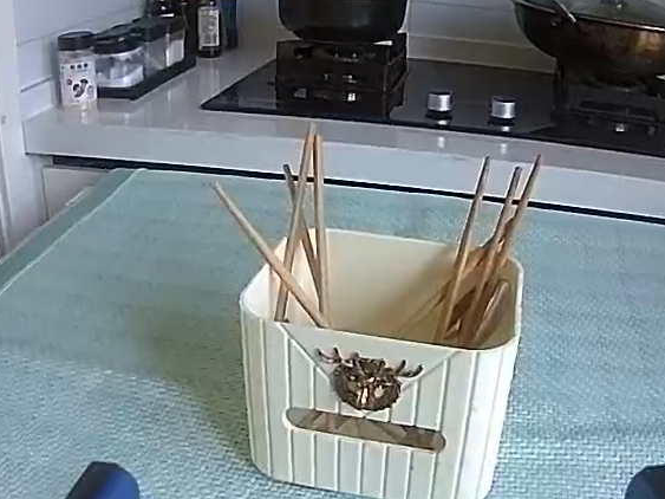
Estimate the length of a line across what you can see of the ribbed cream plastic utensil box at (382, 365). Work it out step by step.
True span ~ 15.4 cm
Edge pixels: (243, 344), (509, 385)
Apparent span = sqrt((509 - 243)**2 + (385 - 344)**2) = 269 px
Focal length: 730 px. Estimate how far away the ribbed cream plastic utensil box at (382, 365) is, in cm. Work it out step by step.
Depth = focal length * true span / apparent span = 730 * 15.4 / 269 = 41.8 cm
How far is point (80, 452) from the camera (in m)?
0.470
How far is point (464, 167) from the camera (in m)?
0.868
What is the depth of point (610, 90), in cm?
102.7
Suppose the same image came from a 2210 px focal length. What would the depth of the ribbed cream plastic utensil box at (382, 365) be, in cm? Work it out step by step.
Depth = focal length * true span / apparent span = 2210 * 15.4 / 269 = 126.5 cm
